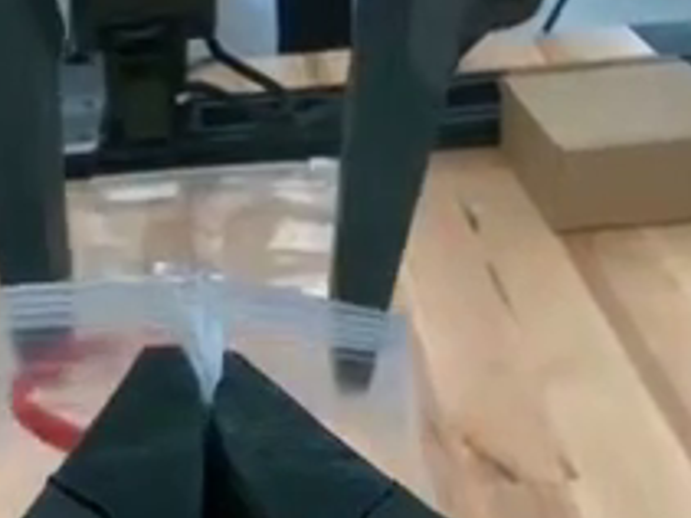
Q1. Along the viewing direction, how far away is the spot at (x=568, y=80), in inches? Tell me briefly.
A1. Looking through the camera, the spot at (x=568, y=80) is about 26.3in away.

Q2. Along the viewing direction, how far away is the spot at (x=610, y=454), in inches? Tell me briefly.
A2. Looking through the camera, the spot at (x=610, y=454) is about 18.4in away.

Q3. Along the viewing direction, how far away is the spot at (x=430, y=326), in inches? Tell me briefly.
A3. Looking through the camera, the spot at (x=430, y=326) is about 21.2in away.

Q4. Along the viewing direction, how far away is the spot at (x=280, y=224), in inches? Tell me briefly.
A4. Looking through the camera, the spot at (x=280, y=224) is about 24.4in away.

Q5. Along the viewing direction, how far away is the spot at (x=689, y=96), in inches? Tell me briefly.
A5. Looking through the camera, the spot at (x=689, y=96) is about 25.3in away.

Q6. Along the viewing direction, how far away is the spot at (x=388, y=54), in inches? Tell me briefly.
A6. Looking through the camera, the spot at (x=388, y=54) is about 5.6in away.

